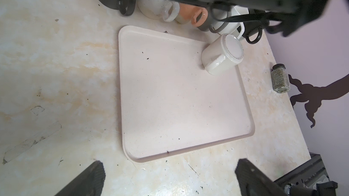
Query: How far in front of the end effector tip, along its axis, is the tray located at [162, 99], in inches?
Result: 8.3 inches.
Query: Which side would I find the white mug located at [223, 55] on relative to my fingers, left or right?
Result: Right, as far as I can tell.
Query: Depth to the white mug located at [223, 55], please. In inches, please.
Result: 13.8 inches or so.
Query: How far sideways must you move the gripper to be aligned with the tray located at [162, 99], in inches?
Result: Best guess: 0.5 inches left.
